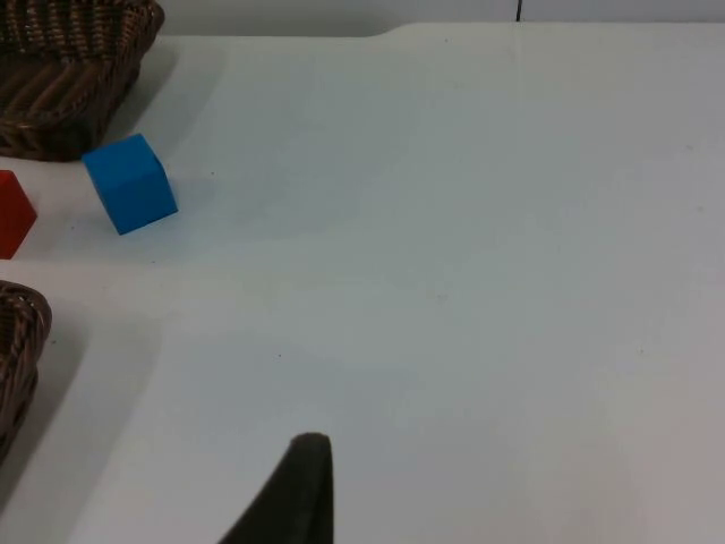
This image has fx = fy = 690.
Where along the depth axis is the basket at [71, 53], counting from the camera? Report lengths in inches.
27.2
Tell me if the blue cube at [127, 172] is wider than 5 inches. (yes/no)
No
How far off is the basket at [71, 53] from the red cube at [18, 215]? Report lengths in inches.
9.1
